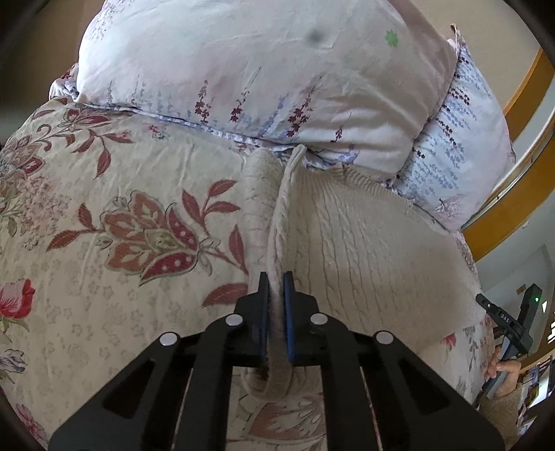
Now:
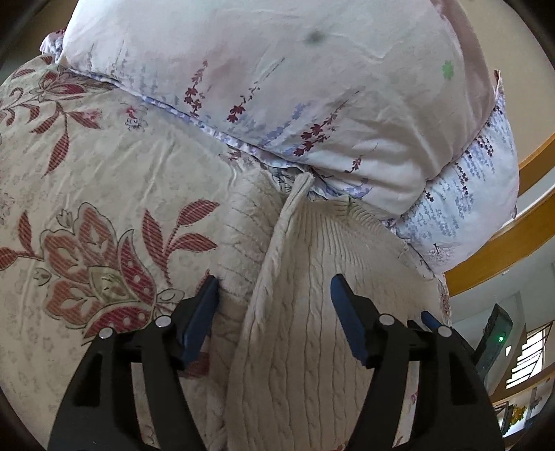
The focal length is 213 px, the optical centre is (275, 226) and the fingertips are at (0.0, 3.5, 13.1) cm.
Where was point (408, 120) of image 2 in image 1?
[370, 89]
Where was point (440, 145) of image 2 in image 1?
[411, 104]
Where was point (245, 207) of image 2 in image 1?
[256, 173]
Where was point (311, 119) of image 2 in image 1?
[292, 105]
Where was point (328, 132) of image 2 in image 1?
[308, 112]
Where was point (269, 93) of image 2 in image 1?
[257, 93]
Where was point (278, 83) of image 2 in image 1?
[261, 85]
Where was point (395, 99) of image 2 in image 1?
[352, 74]
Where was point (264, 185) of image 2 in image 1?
[267, 157]
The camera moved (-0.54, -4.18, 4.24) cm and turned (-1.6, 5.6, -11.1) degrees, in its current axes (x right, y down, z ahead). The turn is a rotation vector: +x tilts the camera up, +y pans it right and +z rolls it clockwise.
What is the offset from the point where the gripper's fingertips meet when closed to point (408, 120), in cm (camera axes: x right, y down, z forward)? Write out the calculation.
Same point in image 1: (370, 89)
Lens distortion: significant, but it mostly cancels in the depth
Without the rotation = (370, 89) rotated by (1.6, -5.6, 11.1) degrees = (372, 105)
Parallax in x = 372 - 408 = -36 px
Pixels from centre = 372 - 275 = 97 px
Depth = (focal length × move right - pixels from centre × move ahead) / parallax = (213 × (-0.54) - 97 × 4.24) / (-36) = (-115.02 - 411.28) / (-36) = -526.3 / (-36) = 14.6 cm
Right of the camera ≈ 11.8 cm
Down from the camera ≈ -9.5 cm
Offset = (right, down, depth) - fingertips = (11.8, -9.5, 14.6) - (0.0, 3.5, 13.1) = (11.8, -13.0, 1.5) cm
Between the fingers? no
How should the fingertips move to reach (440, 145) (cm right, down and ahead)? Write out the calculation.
Same point in image 1: (411, 104)
Lens distortion: significant, but it mostly cancels in the depth
Without the rotation = (411, 104) rotated by (1.6, -5.6, 11.1) degrees = (405, 129)
Parallax in x = 405 - 440 = -35 px
Pixels from centre = 405 - 275 = 130 px
Depth = (focal length × move right - pixels from centre × move ahead) / parallax = (213 × (-0.54) - 130 × 4.24) / (-35) = (-115.02 - 551.2) / (-35) = -666.22 / (-35) = 19.0 cm
Right of the camera ≈ 20.3 cm
Down from the camera ≈ -10.1 cm
Offset = (right, down, depth) - fingertips = (20.3, -10.1, 19.0) - (0.0, 3.5, 13.1) = (20.3, -13.6, 5.9) cm
Between the fingers? no
